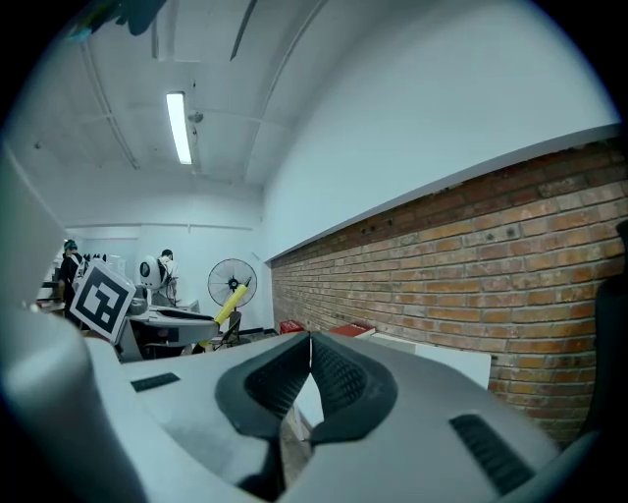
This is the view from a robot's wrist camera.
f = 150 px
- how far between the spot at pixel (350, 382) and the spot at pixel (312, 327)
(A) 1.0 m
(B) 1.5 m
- B
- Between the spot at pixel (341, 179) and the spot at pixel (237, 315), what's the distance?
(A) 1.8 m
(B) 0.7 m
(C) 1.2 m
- A
